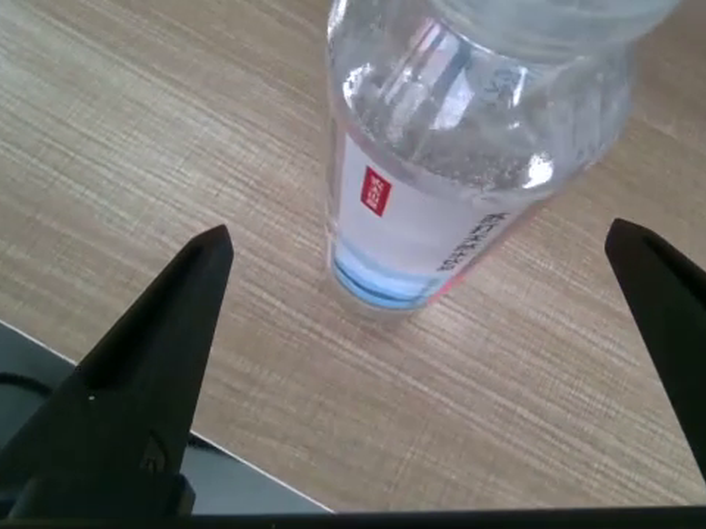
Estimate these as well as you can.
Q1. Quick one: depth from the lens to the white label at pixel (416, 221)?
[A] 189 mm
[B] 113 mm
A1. B

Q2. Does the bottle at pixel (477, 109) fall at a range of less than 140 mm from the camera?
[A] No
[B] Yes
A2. B

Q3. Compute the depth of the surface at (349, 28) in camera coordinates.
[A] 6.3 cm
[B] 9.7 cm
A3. B

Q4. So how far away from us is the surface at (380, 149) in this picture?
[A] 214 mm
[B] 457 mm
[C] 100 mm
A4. C

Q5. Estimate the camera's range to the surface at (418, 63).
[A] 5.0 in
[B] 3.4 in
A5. B

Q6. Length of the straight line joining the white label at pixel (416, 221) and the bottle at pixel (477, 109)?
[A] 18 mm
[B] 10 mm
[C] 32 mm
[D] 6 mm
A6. C

